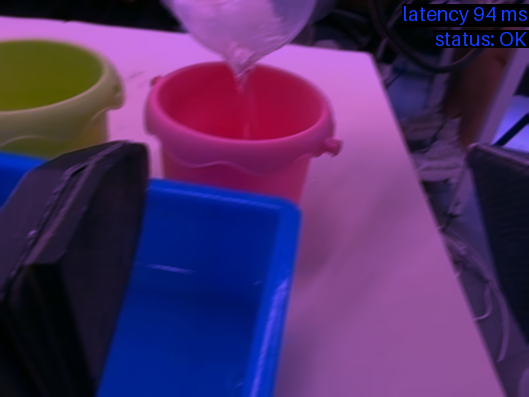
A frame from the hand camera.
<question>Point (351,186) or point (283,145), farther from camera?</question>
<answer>point (351,186)</answer>
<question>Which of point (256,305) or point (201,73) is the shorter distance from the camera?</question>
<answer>point (256,305)</answer>
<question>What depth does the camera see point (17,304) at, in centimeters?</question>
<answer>5.7</answer>
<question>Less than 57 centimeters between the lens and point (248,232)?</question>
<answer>yes</answer>
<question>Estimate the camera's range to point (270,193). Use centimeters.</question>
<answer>28.0</answer>
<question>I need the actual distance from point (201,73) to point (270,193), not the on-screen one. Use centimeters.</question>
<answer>10.6</answer>
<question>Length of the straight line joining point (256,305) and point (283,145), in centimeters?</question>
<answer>9.1</answer>
